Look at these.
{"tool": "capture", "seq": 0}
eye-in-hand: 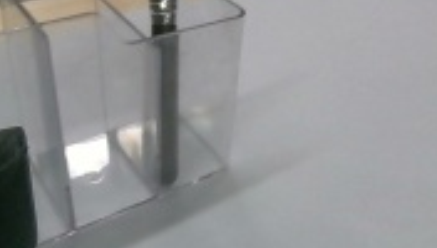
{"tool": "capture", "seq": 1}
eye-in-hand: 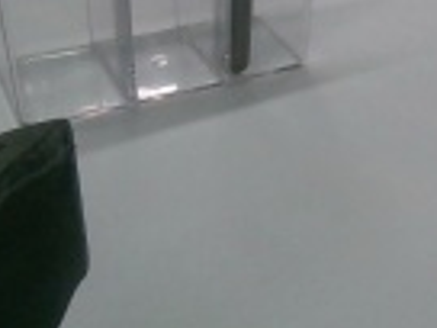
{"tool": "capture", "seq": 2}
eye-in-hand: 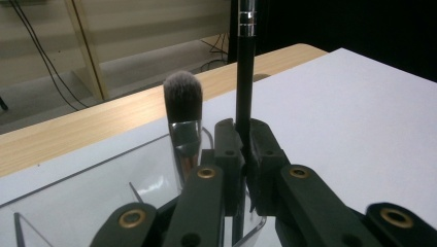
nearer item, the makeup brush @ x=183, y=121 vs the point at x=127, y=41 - The makeup brush @ x=183, y=121.
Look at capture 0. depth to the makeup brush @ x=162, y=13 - 0.243 m.
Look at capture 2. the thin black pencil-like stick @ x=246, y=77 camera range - 0.089 m.
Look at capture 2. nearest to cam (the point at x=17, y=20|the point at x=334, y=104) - The point at x=334, y=104.
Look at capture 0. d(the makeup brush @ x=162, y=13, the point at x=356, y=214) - 0.129 m.
